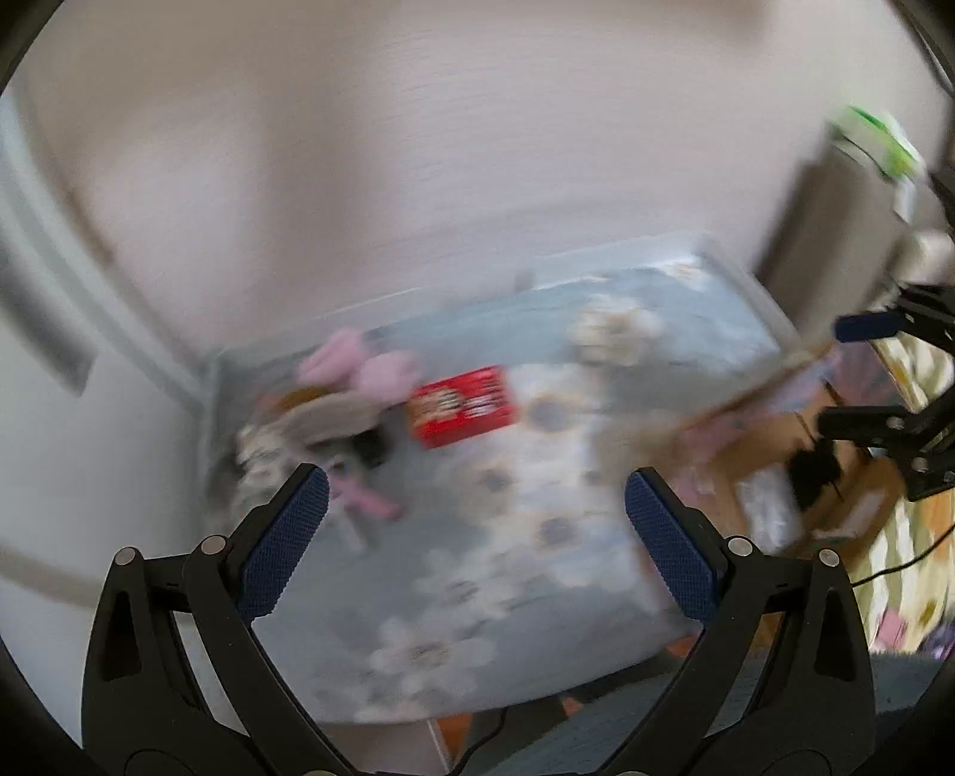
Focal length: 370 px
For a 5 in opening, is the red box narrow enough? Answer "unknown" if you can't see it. Yes.
